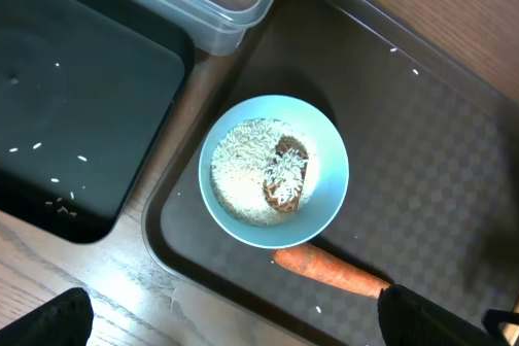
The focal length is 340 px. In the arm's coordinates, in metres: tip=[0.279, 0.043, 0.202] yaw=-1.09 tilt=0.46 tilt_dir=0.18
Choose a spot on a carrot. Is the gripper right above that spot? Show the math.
Carrot: pixel (303, 258)
Going straight down, the gripper lands at: (201, 218)
Error right in the image ≈ 0.086 m
Error up in the image ≈ -0.032 m
Image right, in the arm's axes = (cos(yaw), sin(yaw)) = (cos(-1.09), sin(-1.09)) = (0.462, -0.887)
Image up, in the arm's axes = (-sin(yaw), cos(yaw)) = (0.887, 0.462)
Move = error right × image right + error up × image up = 0.086 × (0.462, -0.887) + (-0.032) × (0.887, 0.462) = (0.011, -0.091) m
New position = tip + move = (0.279, 0.043) + (0.011, -0.091) = (0.290, -0.048) m
Length of the move = √(0.011² + (-0.091)²) = 0.092 m
Lined up (within 0.02 m)? 0.092 ≥ 0.02, so no
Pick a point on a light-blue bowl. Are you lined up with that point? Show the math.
Light-blue bowl: pixel (278, 107)
Going straight down, the gripper lands at: (201, 218)
Error right in the image ≈ 0.063 m
Error up in the image ≈ 0.097 m
Image right, in the arm's axes = (cos(yaw), sin(yaw)) = (cos(-1.09), sin(-1.09)) = (0.462, -0.887)
Image up, in the arm's axes = (-sin(yaw), cos(yaw)) = (0.887, 0.462)
Move = error right × image right + error up × image up = 0.063 × (0.462, -0.887) + 0.097 × (0.887, 0.462) = (0.115, -0.011) m
New position = tip + move = (0.279, 0.043) + (0.115, -0.011) = (0.394, 0.032) m
Length of the move = √(0.115² + (-0.011)²) = 0.116 m
Lined up (within 0.02 m)? 0.116 ≥ 0.02, so no
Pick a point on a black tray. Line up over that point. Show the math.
Black tray: pixel (447, 220)
Going straight down, the gripper lands at: (201, 218)
Error right in the image ≈ 0.246 m
Error up in the image ≈ -0.004 m
Image right, in the arm's axes = (cos(yaw), sin(yaw)) = (cos(-1.09), sin(-1.09)) = (0.462, -0.887)
Image up, in the arm's axes = (-sin(yaw), cos(yaw)) = (0.887, 0.462)
Move = error right × image right + error up × image up = 0.246 × (0.462, -0.887) + (-0.004) × (0.887, 0.462) = (0.110, -0.220) m
New position = tip + move = (0.279, 0.043) + (0.110, -0.220) = (0.389, -0.177) m
Length of the move = √(0.110² + (-0.220)²) = 0.246 m
Lined up to begin with (within 0.02 m)? 0.246 ≥ 0.02, so no
